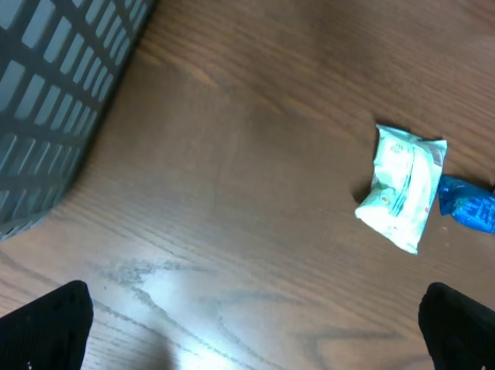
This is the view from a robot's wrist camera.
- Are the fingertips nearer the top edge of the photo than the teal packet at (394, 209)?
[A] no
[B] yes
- [A]
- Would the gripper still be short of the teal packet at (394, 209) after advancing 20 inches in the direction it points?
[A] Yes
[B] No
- [B]
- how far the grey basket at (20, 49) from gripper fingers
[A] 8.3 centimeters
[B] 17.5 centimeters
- [B]
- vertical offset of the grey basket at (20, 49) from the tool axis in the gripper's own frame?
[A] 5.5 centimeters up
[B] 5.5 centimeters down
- [A]
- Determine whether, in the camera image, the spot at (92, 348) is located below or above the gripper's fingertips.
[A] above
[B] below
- [B]
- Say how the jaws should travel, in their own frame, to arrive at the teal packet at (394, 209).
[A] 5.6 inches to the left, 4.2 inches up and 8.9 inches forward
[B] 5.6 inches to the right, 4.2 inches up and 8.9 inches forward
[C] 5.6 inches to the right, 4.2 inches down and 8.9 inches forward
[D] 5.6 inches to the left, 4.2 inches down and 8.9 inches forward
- [C]
